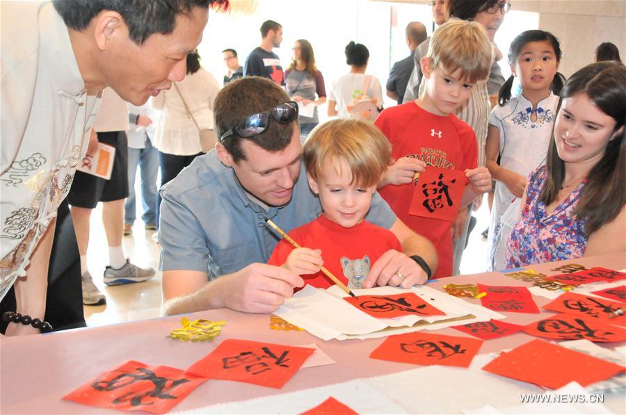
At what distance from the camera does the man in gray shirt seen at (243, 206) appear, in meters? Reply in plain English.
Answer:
Looking through the camera, the man in gray shirt seen at (243, 206) is about 1.867 m away.
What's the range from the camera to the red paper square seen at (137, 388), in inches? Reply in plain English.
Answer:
Seen from the camera, the red paper square seen at (137, 388) lies at a depth of 52.4 in.
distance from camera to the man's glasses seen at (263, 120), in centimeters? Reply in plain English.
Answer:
From where the picture was taken, the man's glasses seen at (263, 120) is about 174.9 cm away.
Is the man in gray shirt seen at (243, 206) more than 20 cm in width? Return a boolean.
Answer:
True
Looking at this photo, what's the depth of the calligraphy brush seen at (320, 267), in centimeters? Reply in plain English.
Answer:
The calligraphy brush seen at (320, 267) lies at roughly 163.8 cm from the camera.
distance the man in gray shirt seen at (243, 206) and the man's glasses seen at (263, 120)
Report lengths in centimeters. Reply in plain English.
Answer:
In the real scene, the man in gray shirt seen at (243, 206) and the man's glasses seen at (263, 120) are separated by 20.8 cm, point to point.
